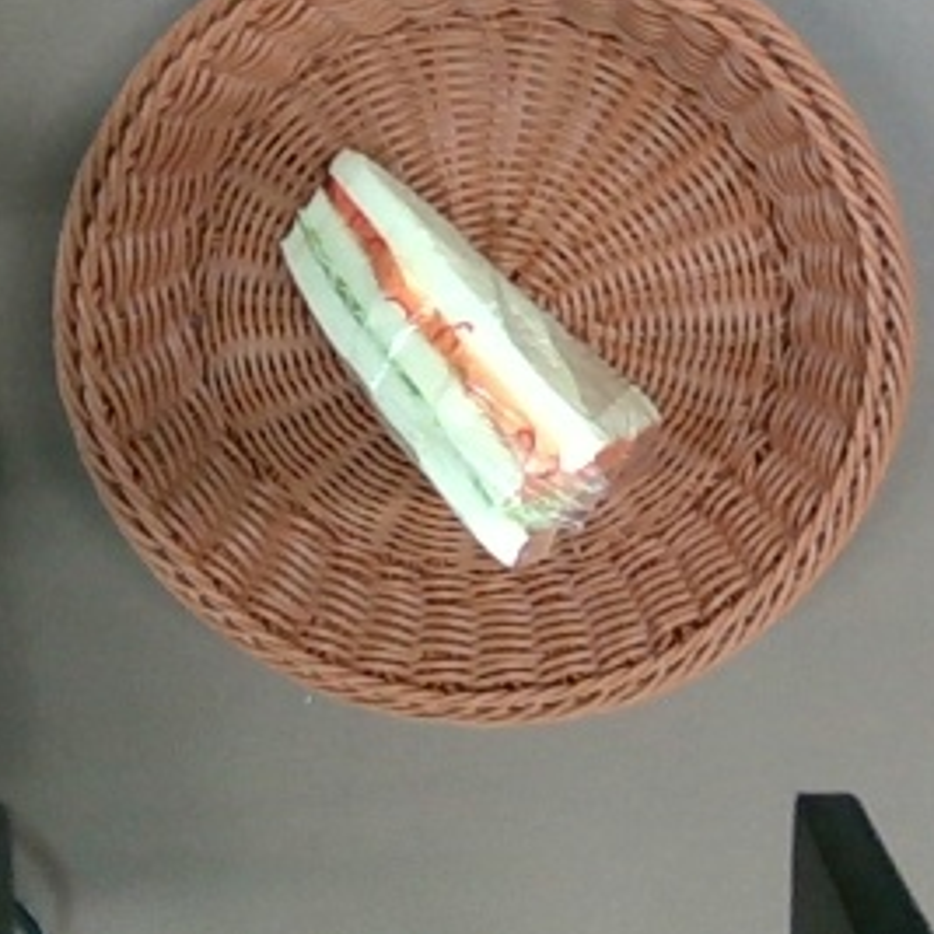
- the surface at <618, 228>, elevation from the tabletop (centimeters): 1.6
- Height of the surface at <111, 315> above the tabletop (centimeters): 4.4
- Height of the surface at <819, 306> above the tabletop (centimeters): 2.6
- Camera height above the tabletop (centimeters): 49.5
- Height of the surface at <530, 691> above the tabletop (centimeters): 5.2
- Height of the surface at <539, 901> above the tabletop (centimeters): 0.0
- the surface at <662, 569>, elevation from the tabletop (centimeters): 2.7
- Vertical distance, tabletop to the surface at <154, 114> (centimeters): 5.3
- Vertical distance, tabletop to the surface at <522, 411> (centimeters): 11.4
